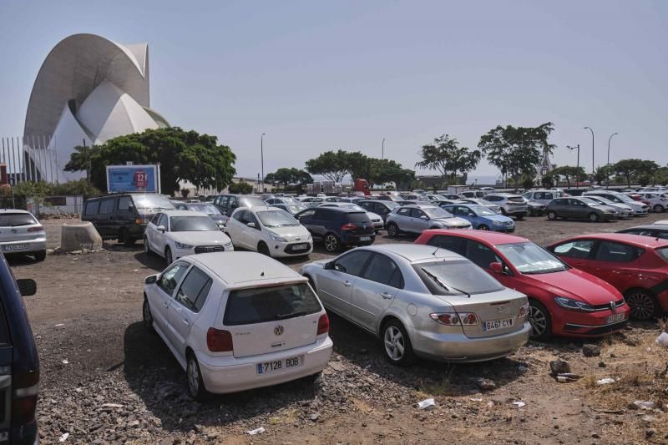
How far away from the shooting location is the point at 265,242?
13.4 meters

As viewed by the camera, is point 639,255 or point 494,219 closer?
point 639,255

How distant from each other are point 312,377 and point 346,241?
9.93 metres

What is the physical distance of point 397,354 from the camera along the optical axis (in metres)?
5.77

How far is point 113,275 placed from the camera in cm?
1128

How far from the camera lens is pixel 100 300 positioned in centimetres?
882

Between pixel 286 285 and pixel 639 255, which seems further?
pixel 639 255

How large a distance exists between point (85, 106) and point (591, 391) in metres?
84.3

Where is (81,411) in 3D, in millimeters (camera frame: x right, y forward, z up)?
(-2519, 4609, -1882)

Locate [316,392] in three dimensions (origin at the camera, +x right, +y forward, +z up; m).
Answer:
(-0.20, 5.05, -1.86)

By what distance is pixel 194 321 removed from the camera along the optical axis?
4742 millimetres

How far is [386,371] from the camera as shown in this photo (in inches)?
223

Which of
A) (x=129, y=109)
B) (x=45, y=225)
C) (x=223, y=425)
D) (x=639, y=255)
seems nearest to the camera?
(x=223, y=425)

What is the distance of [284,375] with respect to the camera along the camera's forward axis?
15.4 feet

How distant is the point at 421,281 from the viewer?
571cm

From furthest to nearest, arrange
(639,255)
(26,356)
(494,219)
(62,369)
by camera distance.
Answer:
(494,219)
(639,255)
(62,369)
(26,356)

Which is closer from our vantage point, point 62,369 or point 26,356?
point 26,356

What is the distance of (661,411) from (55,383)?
6.19 m

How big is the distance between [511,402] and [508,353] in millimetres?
866

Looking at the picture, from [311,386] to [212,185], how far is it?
50.7 m

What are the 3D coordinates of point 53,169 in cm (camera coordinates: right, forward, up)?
(-4194, 6900, 798)

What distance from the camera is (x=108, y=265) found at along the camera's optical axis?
41.8ft

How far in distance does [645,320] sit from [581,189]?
1499 inches
